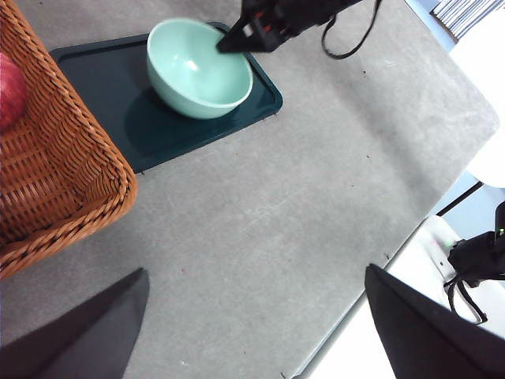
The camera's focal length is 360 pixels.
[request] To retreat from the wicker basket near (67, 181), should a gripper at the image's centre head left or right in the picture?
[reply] right
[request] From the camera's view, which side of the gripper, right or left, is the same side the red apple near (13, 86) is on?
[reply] left
